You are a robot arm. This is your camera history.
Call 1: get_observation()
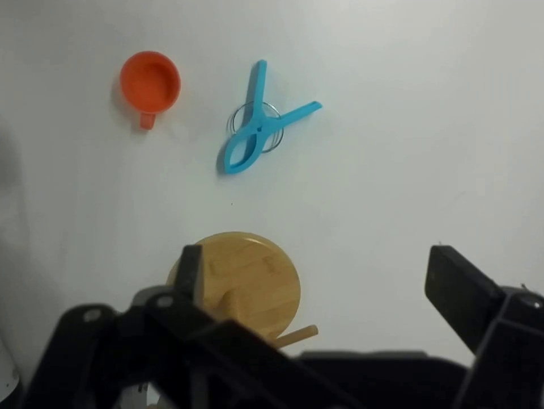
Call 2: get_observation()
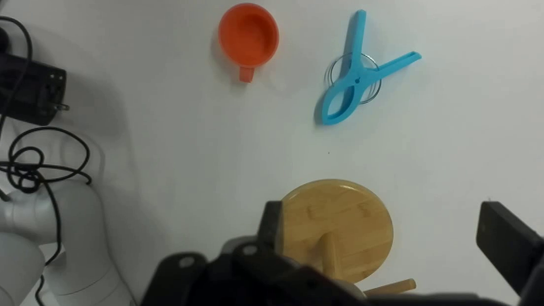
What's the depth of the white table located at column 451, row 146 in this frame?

That's 42.9 cm.

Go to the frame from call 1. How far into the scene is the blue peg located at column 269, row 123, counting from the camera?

I'd estimate 44.0 cm.

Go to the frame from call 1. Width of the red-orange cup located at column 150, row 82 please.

Something like 6.0 cm.

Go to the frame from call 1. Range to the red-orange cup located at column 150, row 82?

I'd estimate 42.0 cm.

